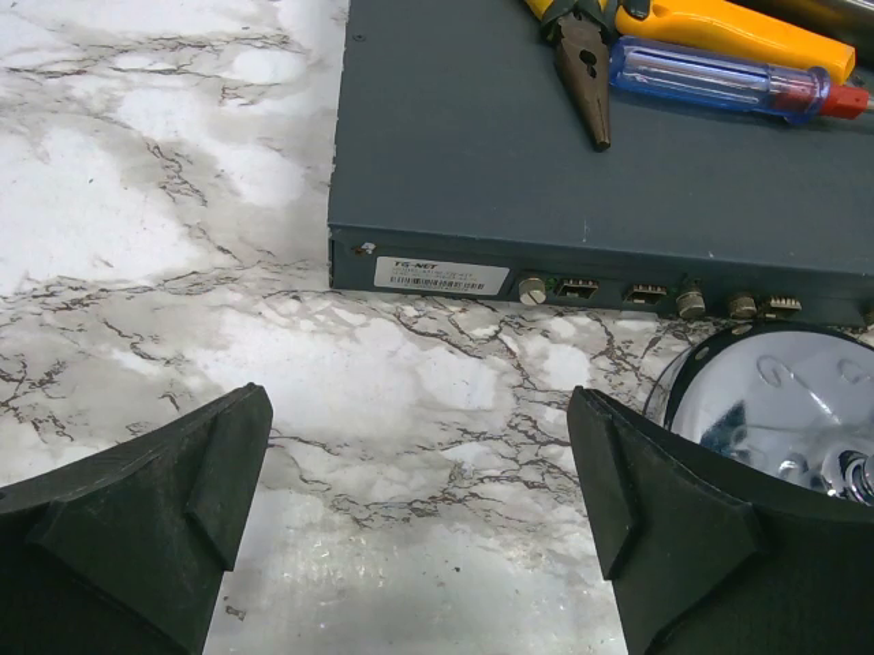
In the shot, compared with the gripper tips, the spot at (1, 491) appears lower.
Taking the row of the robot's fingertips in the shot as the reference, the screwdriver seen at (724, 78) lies above it.
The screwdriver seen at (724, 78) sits 20 cm from the gripper's fingertips.
